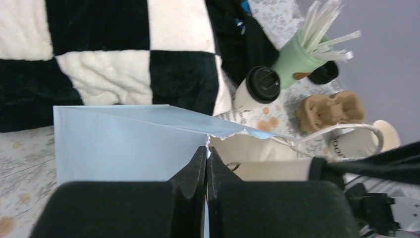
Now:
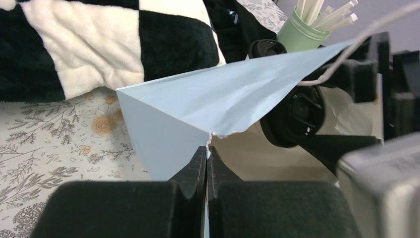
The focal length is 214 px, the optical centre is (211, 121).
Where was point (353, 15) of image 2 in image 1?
[348, 53]
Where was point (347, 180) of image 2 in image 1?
moved
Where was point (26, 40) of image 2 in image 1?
[61, 84]
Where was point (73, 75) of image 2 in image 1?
[95, 100]
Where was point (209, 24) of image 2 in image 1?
[213, 50]
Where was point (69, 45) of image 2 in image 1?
[93, 83]
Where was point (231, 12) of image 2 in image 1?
[239, 24]
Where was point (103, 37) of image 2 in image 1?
[119, 74]
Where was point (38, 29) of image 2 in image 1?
[69, 76]
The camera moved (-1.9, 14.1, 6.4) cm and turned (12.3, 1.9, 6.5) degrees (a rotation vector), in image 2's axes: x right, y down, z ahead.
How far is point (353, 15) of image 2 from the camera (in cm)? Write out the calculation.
Match in image 1: (348, 53)
Lens distortion: small
Corrected for the turn = (348, 53) rotated by (-12.3, -1.9, -6.5) degrees = (326, 88)
Shift in y = 88 − 15 = 73 px
Pixels from centre = 88 − 121 = -33 px
Depth = (focal length × move down − pixels from centre × move ahead) ÷ shift = (214 × 14.1 − (-33) × 6.4) ÷ 73 = (3017.4 − (-211.2)) ÷ 73 = 3228.6 ÷ 73 = 44.2 cm
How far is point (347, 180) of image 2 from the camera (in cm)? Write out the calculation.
Match in image 1: it moved, so can't triangulate
Depth by eye ≈ 8.5 cm
